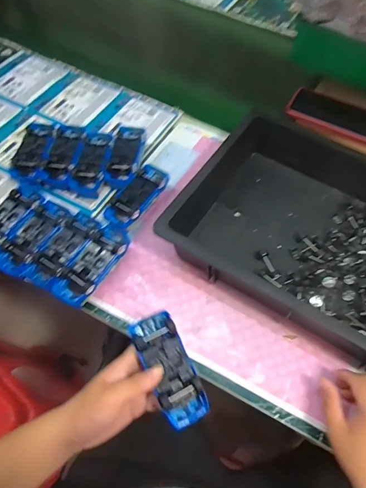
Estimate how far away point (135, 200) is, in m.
0.559
